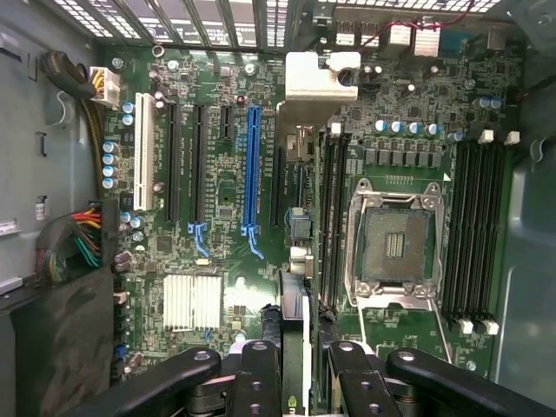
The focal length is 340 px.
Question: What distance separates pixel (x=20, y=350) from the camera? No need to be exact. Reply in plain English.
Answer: Pixel (x=20, y=350) sits 16 cm from the camera.

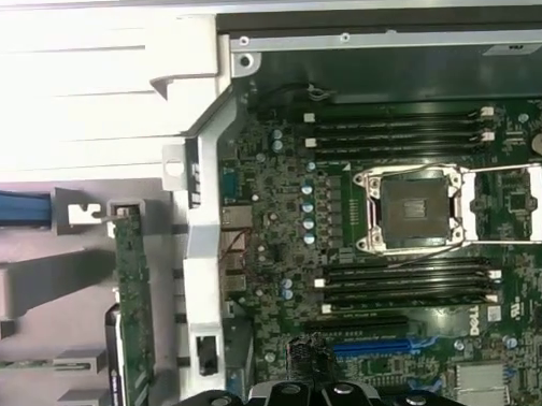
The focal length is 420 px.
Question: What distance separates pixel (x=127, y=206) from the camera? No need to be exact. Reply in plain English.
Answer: Pixel (x=127, y=206) sits 33 cm from the camera.

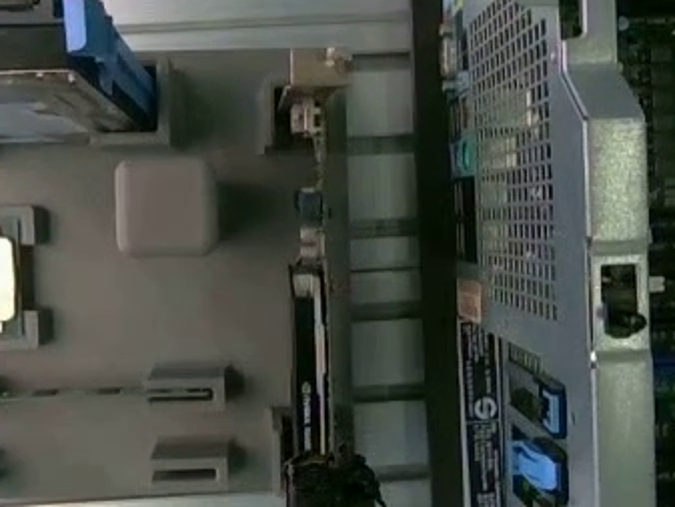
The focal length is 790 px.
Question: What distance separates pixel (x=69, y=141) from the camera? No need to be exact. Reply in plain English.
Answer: Pixel (x=69, y=141) sits 35 cm from the camera.

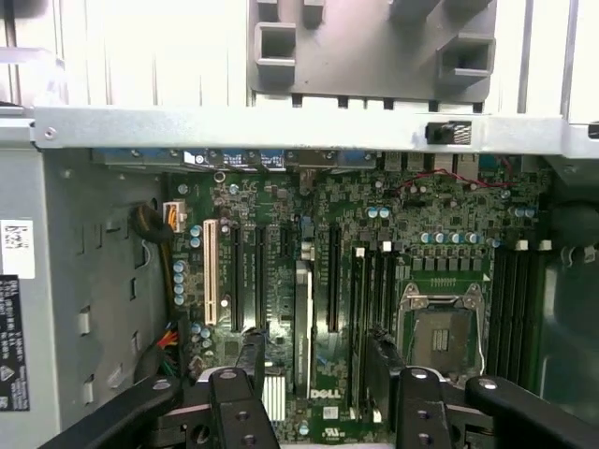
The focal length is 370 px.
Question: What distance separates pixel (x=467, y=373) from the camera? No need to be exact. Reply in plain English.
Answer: Pixel (x=467, y=373) sits 33 cm from the camera.

